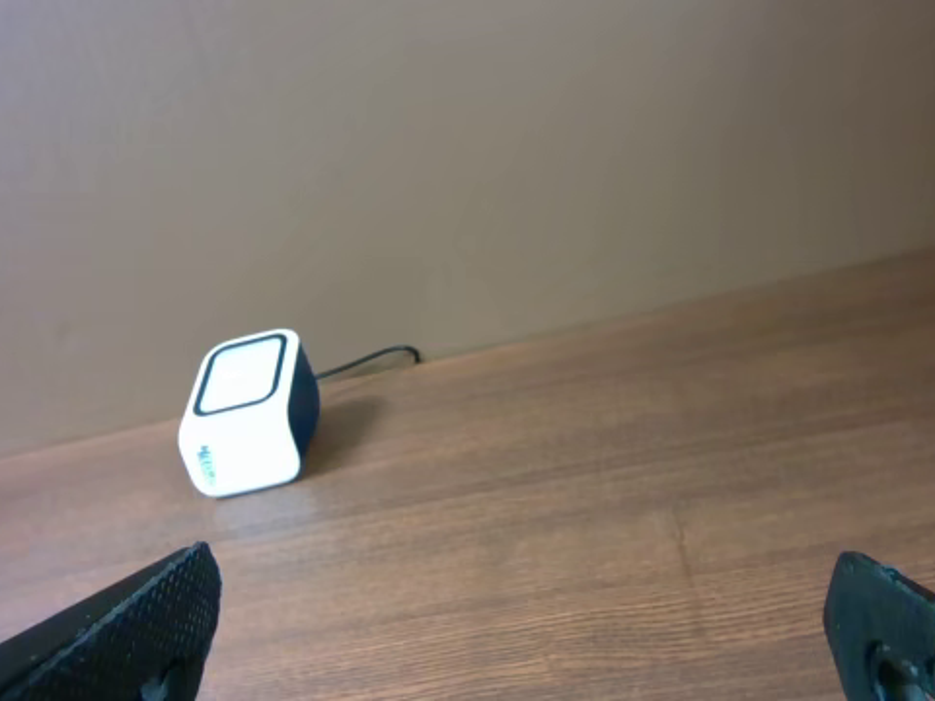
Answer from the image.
Q1. With 6 inches more along my pointing direction, would I still be short of the white barcode scanner at pixel (252,409)?
A1. Yep

Q2. Looking at the image, does the white barcode scanner at pixel (252,409) sit to the right of the end effector?
A2. Nope

